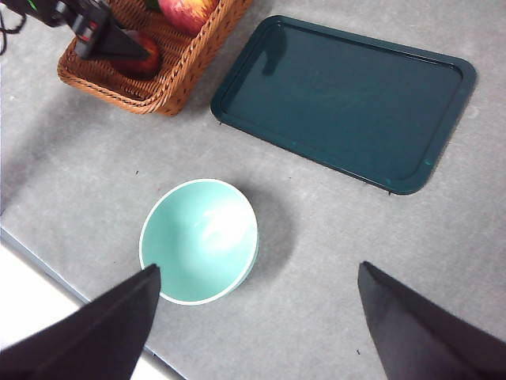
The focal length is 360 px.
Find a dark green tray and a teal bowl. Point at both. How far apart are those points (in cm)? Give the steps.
Dark green tray: at (368, 107), depth ≈ 39.1 cm
Teal bowl: at (199, 235), depth ≈ 39.3 cm
Gap across the image ≈ 23.2 cm
Depth gap = 39.3 − 39.1 = 0.2 cm
Distance = √(gap across the image² + depth gap²) = √(23.2² + 0.2²) = 23.2 cm
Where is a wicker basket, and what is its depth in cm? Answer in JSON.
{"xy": [164, 94], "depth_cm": 40.3}
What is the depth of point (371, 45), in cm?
41.4
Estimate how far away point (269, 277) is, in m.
0.360
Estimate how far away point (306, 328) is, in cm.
33.3
